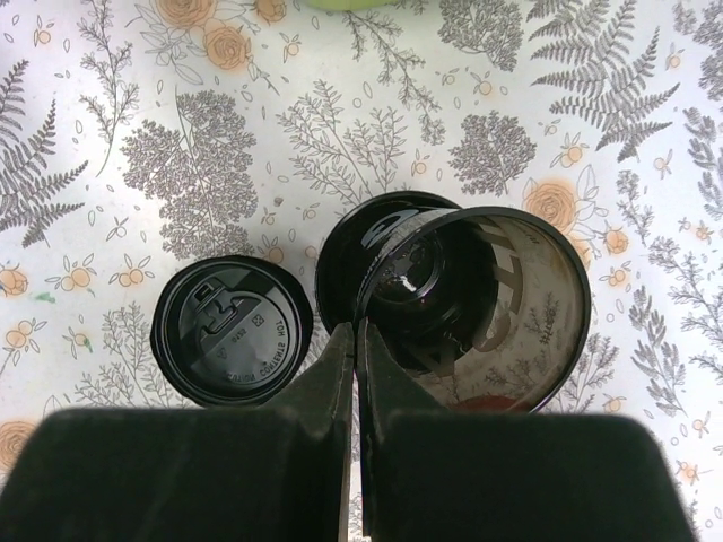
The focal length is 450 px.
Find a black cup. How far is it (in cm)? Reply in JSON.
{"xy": [476, 294], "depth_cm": 20.9}
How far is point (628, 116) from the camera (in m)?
0.32
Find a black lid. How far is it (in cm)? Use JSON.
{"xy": [232, 318], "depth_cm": 27.3}
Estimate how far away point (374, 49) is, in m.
0.30
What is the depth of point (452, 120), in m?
0.31
